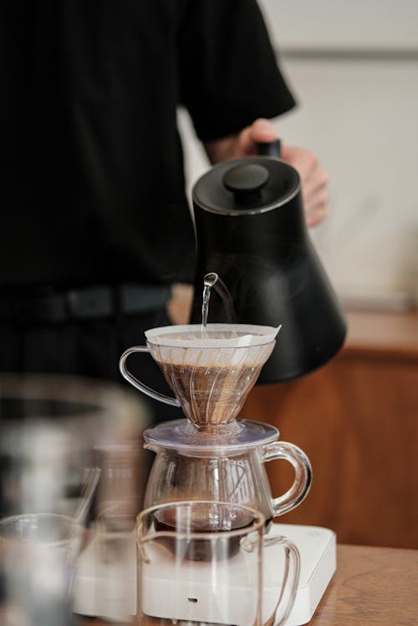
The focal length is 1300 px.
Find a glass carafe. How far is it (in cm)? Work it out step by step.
Position in the image: (222, 466)
Edges: (154, 460), (309, 475)
Span in the image = √((309 − 154)² + (475 − 460)²) = 156 px
Real span ≈ 12.2 cm
Depth = focal length × real span / span in the image = 1300 × 12.2 / 156 = 101.7 cm
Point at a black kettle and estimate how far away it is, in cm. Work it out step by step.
Position in the image: (264, 262)
Edges: (227, 162), (306, 372)
Span in the image = √((306 − 227)² + (372 − 162)²) = 224 px
Real span ≈ 19.6 cm
Depth = focal length × real span / span in the image = 1300 × 19.6 / 224 = 113.8 cm
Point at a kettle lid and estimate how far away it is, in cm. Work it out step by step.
Position in the image: (247, 186)
Edges: (192, 194), (299, 179)
Span in the image = √((299 − 192)² + (194 − 179)²) = 108 px
Real span ≈ 9.6 cm
Depth = focal length × real span / span in the image = 1300 × 9.6 / 108 = 115.6 cm
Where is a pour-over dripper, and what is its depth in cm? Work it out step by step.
Position in the image: (206, 367)
Edges: (125, 377), (269, 355)
Span in the image = √((269 − 125)² + (377 − 355)²) = 146 px
Real span ≈ 11.3 cm
Depth = focal length × real span / span in the image = 1300 × 11.3 / 146 = 100.6 cm
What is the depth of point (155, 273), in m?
1.615
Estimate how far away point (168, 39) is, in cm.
165.3
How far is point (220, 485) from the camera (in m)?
1.000
